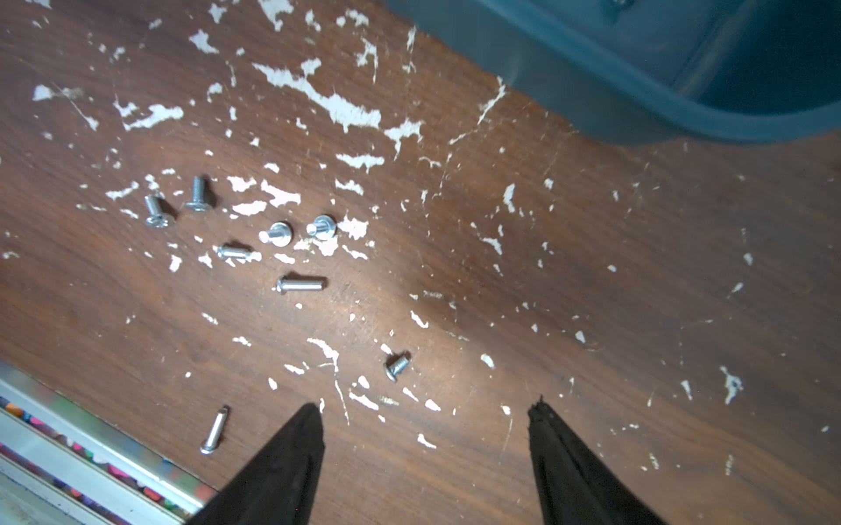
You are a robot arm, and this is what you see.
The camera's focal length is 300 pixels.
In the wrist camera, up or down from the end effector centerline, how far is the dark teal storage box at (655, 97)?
Should be 8.8 cm up.
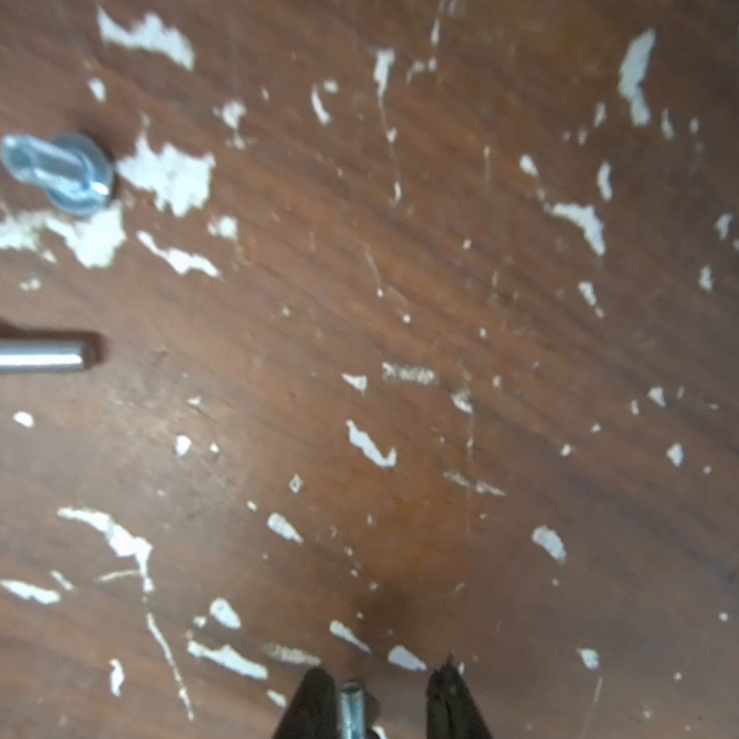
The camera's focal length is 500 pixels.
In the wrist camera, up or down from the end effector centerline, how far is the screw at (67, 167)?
Should be 8.5 cm up.
